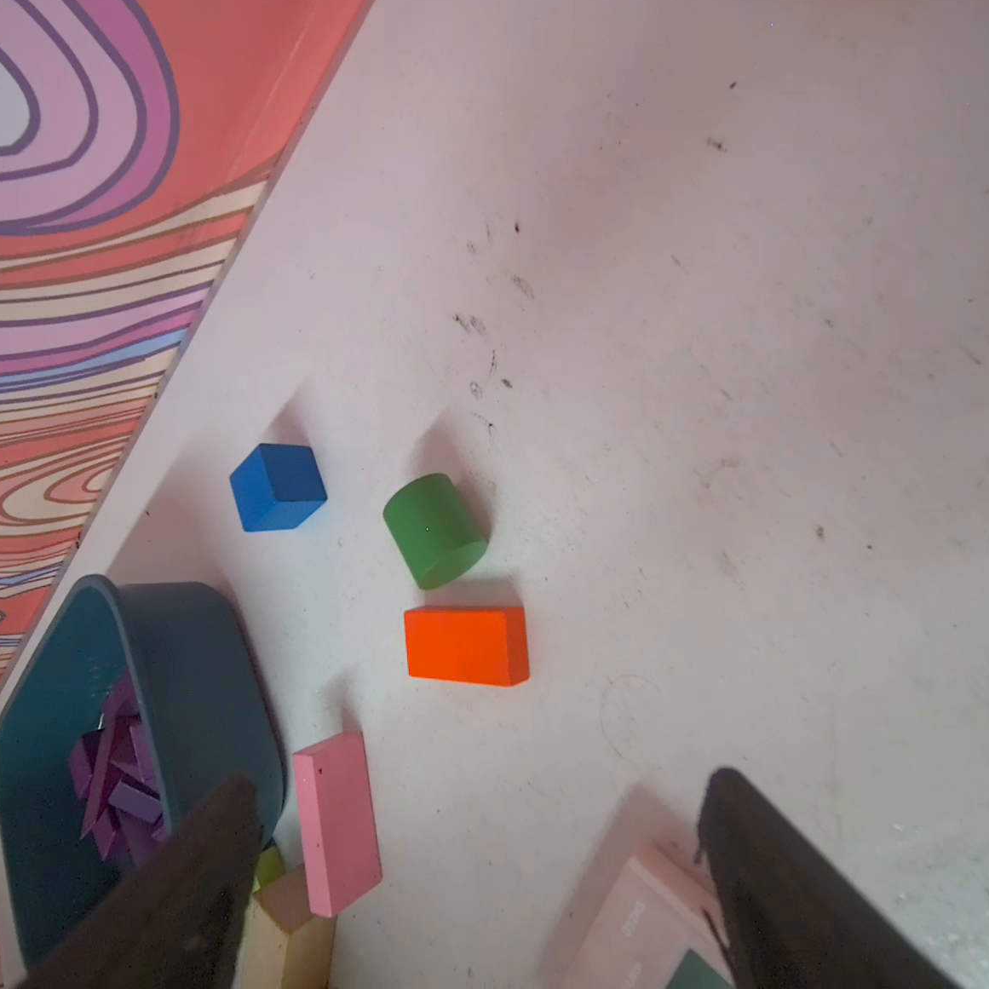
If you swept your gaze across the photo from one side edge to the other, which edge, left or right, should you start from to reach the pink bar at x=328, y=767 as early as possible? Left.
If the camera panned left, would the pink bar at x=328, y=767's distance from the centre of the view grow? No.
